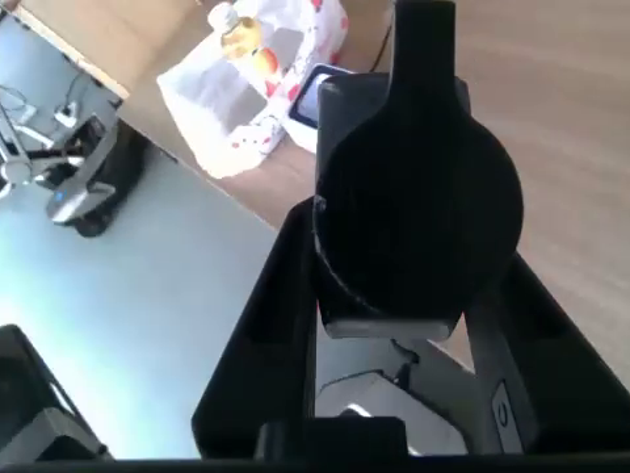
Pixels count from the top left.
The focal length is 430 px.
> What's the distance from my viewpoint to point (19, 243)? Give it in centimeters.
Approximately 262.2 centimeters
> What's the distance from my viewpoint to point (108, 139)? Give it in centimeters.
Approximately 215.9 centimeters
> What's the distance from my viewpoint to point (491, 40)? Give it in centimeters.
Approximately 57.8 centimeters
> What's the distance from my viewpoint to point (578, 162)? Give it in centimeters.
Approximately 44.5 centimeters
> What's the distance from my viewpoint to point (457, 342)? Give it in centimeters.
Approximately 42.6 centimeters
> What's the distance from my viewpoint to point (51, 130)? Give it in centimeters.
Approximately 270.2 centimeters
